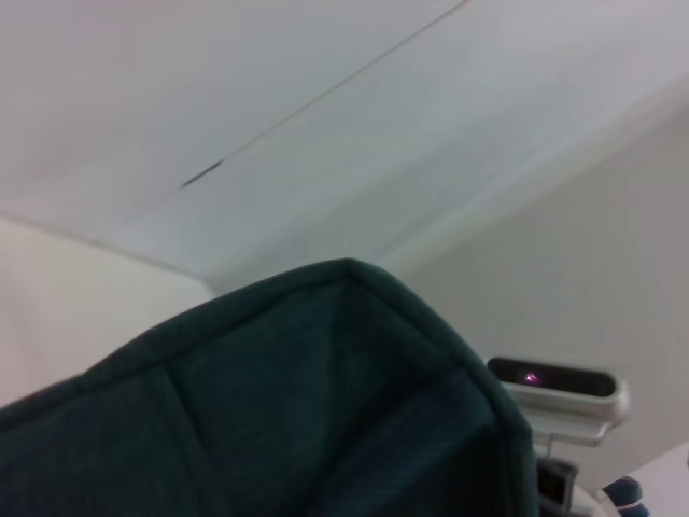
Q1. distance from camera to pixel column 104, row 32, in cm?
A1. approximately 37.8 centimeters

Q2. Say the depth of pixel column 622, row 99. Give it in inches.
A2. approximately 43.1 inches

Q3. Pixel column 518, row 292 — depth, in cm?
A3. approximately 147.5 centimeters

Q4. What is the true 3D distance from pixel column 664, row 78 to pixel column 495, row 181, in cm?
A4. approximately 31.9 centimeters

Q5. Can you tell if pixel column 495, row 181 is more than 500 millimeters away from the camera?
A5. yep

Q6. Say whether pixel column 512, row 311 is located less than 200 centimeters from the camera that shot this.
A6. yep

